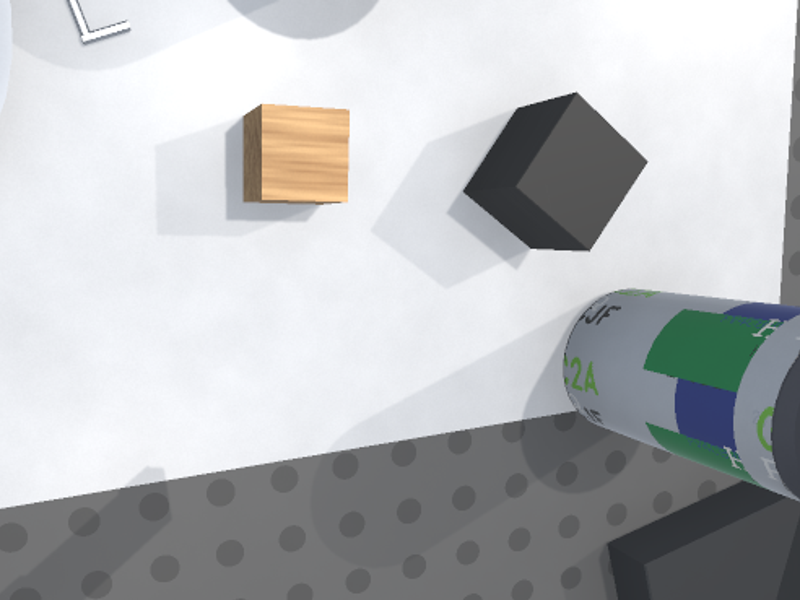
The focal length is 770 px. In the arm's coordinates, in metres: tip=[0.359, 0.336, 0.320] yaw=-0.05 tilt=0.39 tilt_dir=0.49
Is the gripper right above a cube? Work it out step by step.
Cube: pixel (295, 155)
Spot straight below the gripper: (160, 335)
Gap right in the image ≈ 0.046 m
Gap up in the image ≈ 0.066 m
Image right, in the arm's axes = (cos(yaw), sin(yaw)) = (cos(-0.05), sin(-0.05)) = (0.999, -0.050)
Image up, in the arm's axes = (-sin(yaw), cos(yaw)) = (0.050, 0.999)
Move = gap right × image right + gap up × image up = 0.046 × (0.999, -0.050) + 0.066 × (0.050, 0.999) = (0.049, 0.064) m
New position = tip + move = (0.359, 0.336) + (0.049, 0.064) = (0.408, 0.400) m
Distance to move = √(0.049² + 0.064²) = 0.081 m
Lined up (within 0.02 m)? 0.081 ≥ 0.02, so no
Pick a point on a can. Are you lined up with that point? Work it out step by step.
Can: pixel (716, 384)
Spot straight below the gripper: (160, 335)
Gap right in the image ≈ 0.181 m
Gap up in the image ≈ -0.012 m
Image right, in the arm's axes = (cos(yaw), sin(yaw)) = (cos(-0.05), sin(-0.05)) = (0.999, -0.050)
Image up, in the arm's axes = (-sin(yaw), cos(yaw)) = (0.050, 0.999)
Move = gap right × image right + gap up × image up = 0.181 × (0.999, -0.050) + (-0.012) × (0.050, 0.999) = (0.180, -0.021) m
New position = tip + move = (0.359, 0.336) + (0.180, -0.021) = (0.539, 0.315) m
Distance to move = √(0.180² + (-0.021)²) = 0.181 m
Lined up (within 0.02 m)? 0.181 ≥ 0.02, so no
